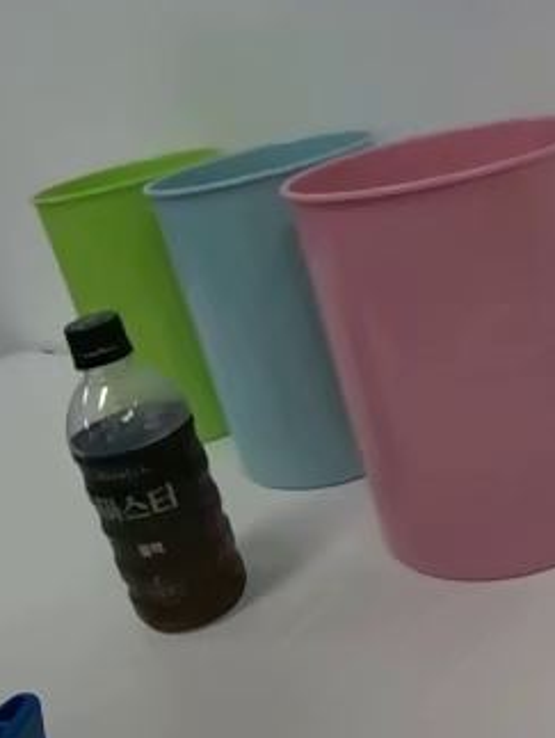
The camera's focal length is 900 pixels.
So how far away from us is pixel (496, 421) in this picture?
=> 0.452 meters
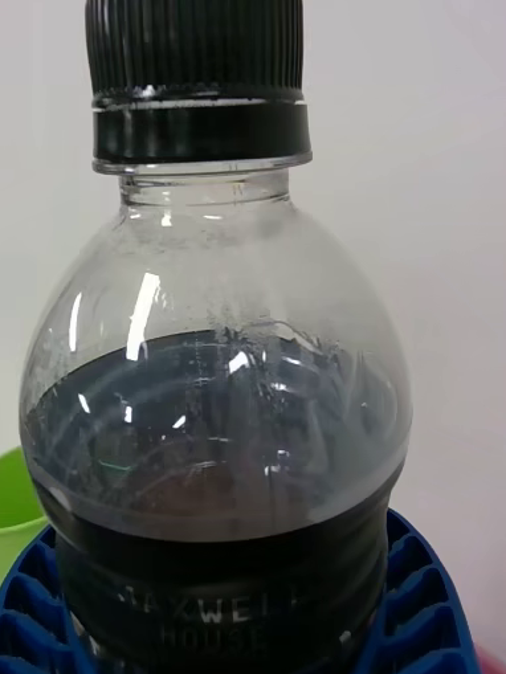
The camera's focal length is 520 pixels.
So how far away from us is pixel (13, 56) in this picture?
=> 0.429 meters
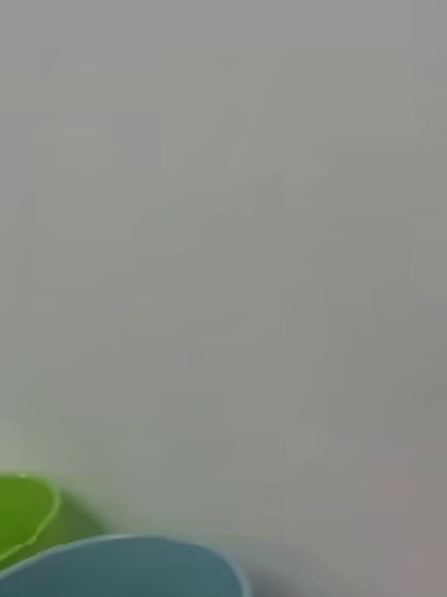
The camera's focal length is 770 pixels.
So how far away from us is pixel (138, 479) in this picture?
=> 0.469 meters
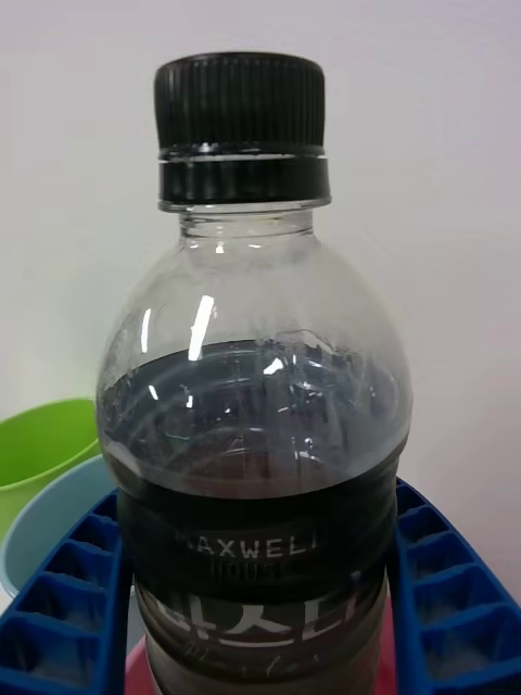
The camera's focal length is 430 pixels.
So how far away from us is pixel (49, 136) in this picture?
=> 0.374 meters
